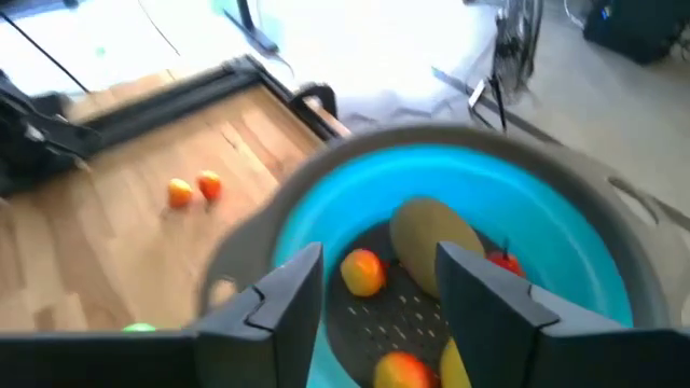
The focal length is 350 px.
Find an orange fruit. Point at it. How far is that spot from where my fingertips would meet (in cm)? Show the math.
Where the fingertips would meet: pixel (385, 252), depth ≈ 10.9 cm
Orange fruit: pixel (180, 192), depth ≈ 45.7 cm
Forward = object depth − fingertip depth = 45.7 − 10.9 = 34.8 cm
Right of the fingertips ≈ -23.6 cm
Down from the fingertips ≈ -2.0 cm
Straight-line distance = √(forward² + right² + down²) = √(34.8² + (-23.6)² + (-2.0)²) = 42.1 cm
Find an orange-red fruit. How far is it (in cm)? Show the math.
Pixel: (362, 271)
Edges: (346, 257), (379, 289)
Apparent size = √((379 − 346)² + (289 − 257)²) = 46 px
Actual size ≈ 3.0 cm
Distance from the camera = focal length × actual size / apparent size = 350 × 3.0 / 46 = 22.8 cm
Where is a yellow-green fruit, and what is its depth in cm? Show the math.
Pixel: (427, 224)
Edges: (403, 266), (459, 217)
Apparent size = √((459 − 403)² + (266 − 217)²) = 74 px
Actual size ≈ 4.8 cm
Distance from the camera = focal length × actual size / apparent size = 350 × 4.8 / 74 = 22.7 cm
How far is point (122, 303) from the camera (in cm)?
38.6
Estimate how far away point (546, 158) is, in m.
0.211
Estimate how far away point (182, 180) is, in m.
0.497
